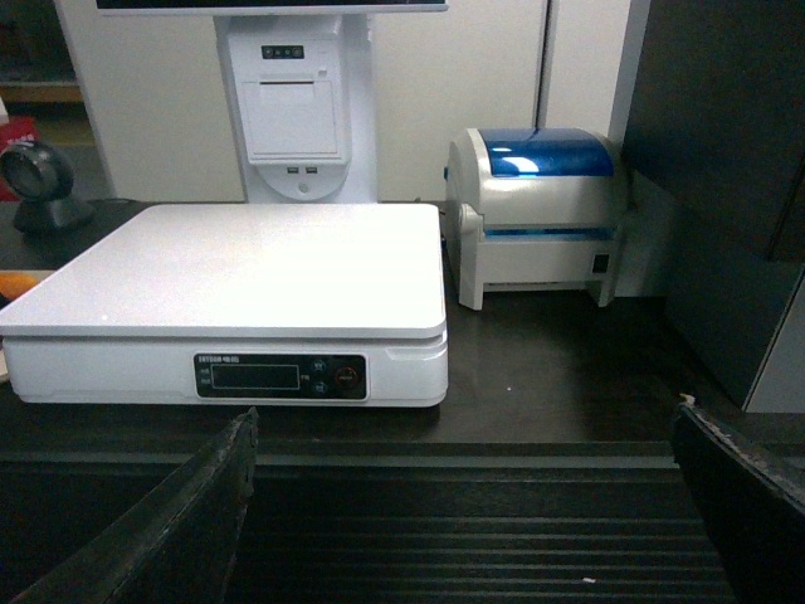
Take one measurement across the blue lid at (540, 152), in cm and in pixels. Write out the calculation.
True size ≈ 12.0 cm
Edge pixels: (488, 152), (608, 152)
Size in the image = 608 - 488 = 120 px
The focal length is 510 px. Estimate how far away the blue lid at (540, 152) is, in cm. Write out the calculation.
Depth = focal length × true size / size in the image = 510 × 12.0 / 120 = 51.0 cm
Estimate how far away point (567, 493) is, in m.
0.417
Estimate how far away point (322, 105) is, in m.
0.589
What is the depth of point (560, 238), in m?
0.523
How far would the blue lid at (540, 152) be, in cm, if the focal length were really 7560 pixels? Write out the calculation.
Depth = focal length × true size / size in the image = 7560 × 12.0 / 120 = 756.0 cm
